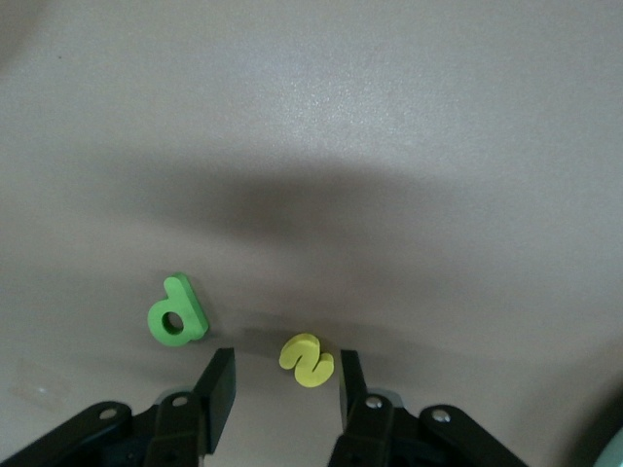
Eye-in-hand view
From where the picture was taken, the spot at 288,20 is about 15.3 centimetres away.
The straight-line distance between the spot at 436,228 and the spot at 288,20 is 10.8 centimetres.
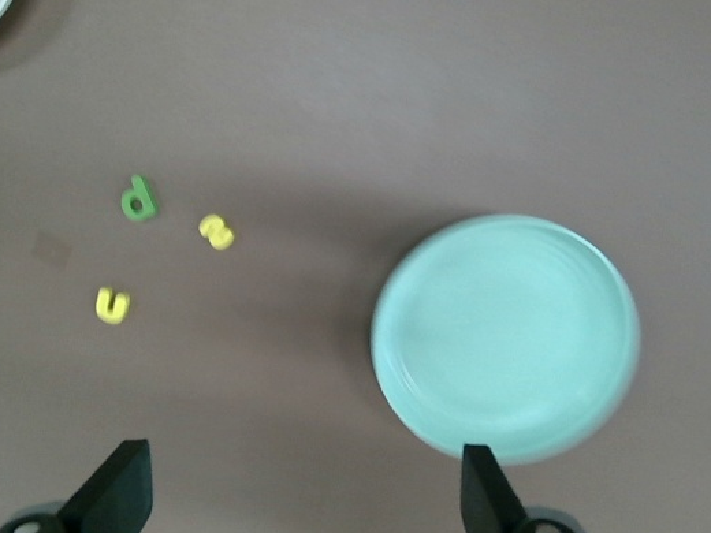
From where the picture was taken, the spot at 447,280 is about 41.0 centimetres away.
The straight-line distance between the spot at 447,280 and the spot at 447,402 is 10.2 centimetres.
